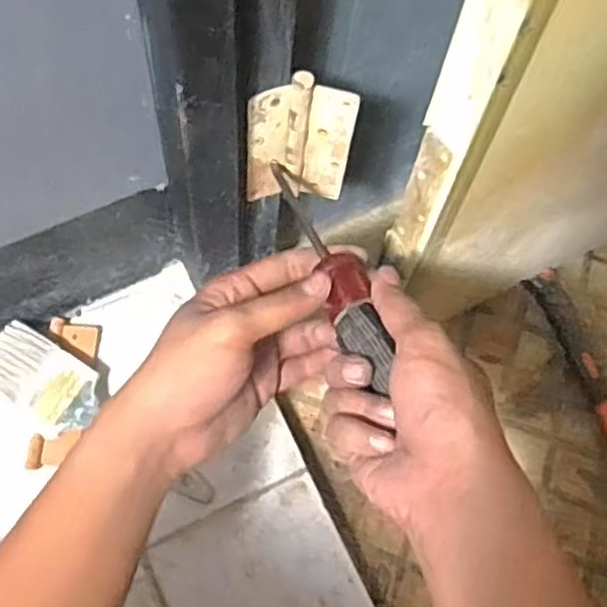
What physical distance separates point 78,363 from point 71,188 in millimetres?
166

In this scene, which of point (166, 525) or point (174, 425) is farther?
point (166, 525)

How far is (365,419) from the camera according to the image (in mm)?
381

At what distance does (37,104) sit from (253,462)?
0.330m

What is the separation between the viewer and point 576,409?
25.46 inches

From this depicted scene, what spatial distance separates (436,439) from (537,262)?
0.352 m

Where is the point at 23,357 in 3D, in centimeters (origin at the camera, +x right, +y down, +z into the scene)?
(-22.5, 4.3, 57.0)

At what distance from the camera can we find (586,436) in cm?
63.6

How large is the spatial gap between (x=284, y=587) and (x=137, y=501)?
20.9 centimetres

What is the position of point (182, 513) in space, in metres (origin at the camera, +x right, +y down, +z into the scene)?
(-0.094, 0.161, 0.562)

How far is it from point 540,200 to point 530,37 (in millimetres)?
212

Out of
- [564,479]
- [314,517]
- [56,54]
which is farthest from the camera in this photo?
[564,479]

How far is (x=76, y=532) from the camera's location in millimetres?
360

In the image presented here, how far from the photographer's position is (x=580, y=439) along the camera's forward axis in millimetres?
637

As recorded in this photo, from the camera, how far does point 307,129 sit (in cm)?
46.1

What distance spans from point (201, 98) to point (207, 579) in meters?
0.360

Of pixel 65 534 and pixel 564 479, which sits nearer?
pixel 65 534

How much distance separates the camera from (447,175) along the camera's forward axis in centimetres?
42.1

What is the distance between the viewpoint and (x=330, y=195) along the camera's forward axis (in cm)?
51.5

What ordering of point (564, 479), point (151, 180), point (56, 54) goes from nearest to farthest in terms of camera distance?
point (56, 54) → point (151, 180) → point (564, 479)

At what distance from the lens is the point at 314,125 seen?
456mm

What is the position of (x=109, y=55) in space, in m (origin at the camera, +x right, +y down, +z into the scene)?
(-0.106, -0.136, 0.379)

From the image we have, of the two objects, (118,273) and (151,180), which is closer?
(151,180)
